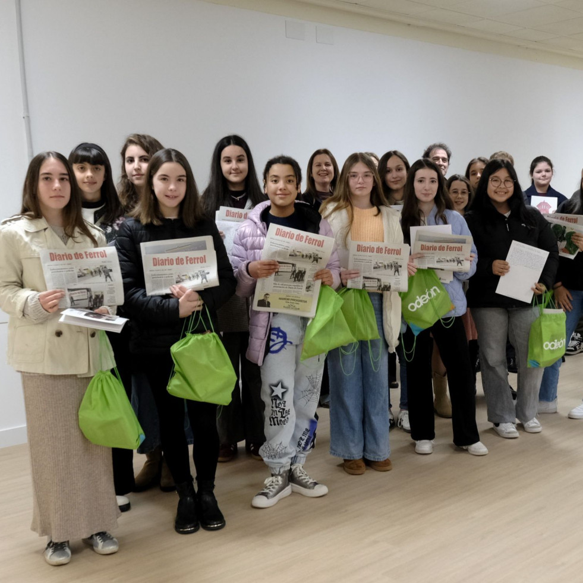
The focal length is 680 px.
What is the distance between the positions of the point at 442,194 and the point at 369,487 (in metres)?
1.57

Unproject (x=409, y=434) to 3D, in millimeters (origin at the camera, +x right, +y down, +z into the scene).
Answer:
(718, 875, 4129)

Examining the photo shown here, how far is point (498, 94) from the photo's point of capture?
24.1ft

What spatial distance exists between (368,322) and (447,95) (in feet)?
14.1

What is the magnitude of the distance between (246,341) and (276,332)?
1.89ft

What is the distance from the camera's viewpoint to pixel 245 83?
512 centimetres

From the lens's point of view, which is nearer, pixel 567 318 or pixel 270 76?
pixel 567 318

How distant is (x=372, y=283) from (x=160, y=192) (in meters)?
1.10

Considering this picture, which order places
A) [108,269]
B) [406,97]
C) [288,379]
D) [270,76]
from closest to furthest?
[108,269] → [288,379] → [270,76] → [406,97]

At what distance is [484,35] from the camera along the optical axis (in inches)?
276

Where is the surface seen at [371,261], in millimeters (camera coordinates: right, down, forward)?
(380, -142, 3225)

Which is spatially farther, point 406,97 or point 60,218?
point 406,97

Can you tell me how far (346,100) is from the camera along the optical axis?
5.86 meters

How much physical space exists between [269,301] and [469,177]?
2.59 meters

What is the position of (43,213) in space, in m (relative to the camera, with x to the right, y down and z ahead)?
(-0.96, -0.30, 2.61)

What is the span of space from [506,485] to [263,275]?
1574mm

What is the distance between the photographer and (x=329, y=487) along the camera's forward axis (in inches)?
131

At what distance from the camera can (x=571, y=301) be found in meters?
4.36

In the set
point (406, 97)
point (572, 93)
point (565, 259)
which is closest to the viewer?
point (565, 259)

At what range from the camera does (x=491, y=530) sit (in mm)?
2812

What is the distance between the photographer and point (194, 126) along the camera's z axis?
4848mm

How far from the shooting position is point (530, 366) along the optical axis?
393 cm
